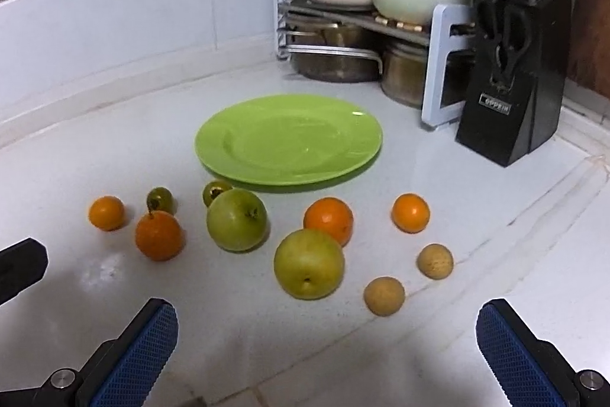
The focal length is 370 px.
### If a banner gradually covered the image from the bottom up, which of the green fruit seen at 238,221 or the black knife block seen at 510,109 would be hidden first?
the green fruit

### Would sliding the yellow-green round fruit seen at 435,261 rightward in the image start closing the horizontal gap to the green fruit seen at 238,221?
no

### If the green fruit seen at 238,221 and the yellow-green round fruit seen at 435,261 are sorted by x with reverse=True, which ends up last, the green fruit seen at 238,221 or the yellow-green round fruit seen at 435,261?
the green fruit

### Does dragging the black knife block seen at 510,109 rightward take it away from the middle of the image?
yes

